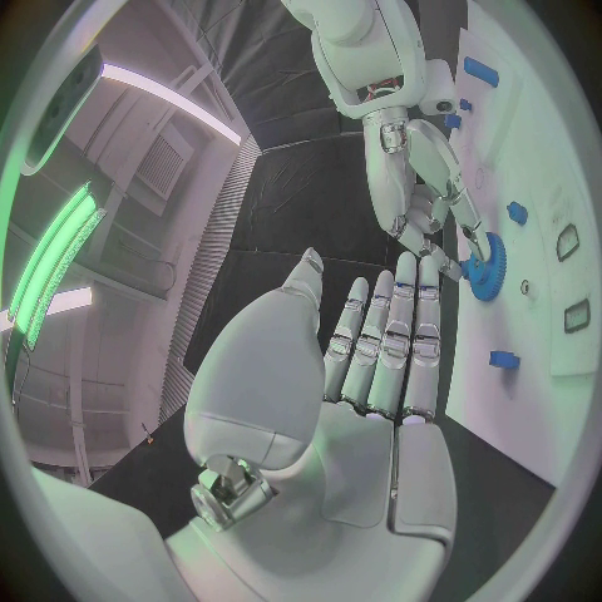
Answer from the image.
point (154, 279) depth value (feet): 5.1
point (275, 246) observed depth (feet): 3.1
point (264, 136) z-depth (feet): 3.7
proximity winner point (157, 255) vs point (241, 183): point (241, 183)
depth at point (370, 246) (feet): 2.4
